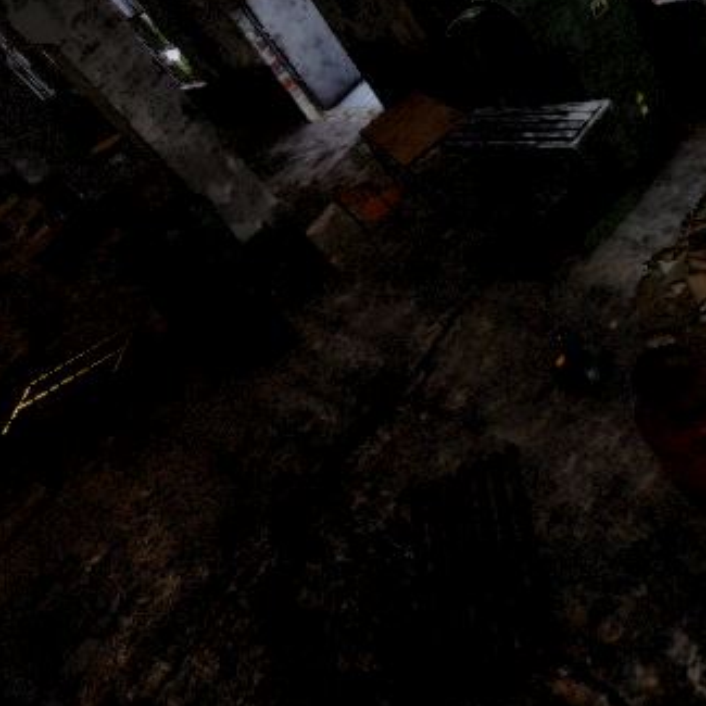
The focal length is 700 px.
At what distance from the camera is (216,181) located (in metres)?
6.57

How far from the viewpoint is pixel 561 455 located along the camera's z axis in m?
4.31

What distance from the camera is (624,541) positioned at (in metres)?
3.70

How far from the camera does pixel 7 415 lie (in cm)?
1073

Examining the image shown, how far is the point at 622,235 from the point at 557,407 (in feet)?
5.40

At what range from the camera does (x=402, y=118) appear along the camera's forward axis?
7313 millimetres

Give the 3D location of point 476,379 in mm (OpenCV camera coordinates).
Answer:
(970, 181, 5234)

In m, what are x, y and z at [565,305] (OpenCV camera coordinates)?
(1.65, -0.38, 5.14)

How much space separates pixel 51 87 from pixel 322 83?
16435 mm

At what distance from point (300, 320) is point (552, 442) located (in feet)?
12.0

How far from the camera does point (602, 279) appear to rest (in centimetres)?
507

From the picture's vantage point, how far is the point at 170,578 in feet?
19.6

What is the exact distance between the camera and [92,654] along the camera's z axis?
5932 mm

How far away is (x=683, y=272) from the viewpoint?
4.60 meters

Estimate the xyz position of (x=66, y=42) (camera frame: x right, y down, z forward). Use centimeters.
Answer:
(-223, -250, 570)
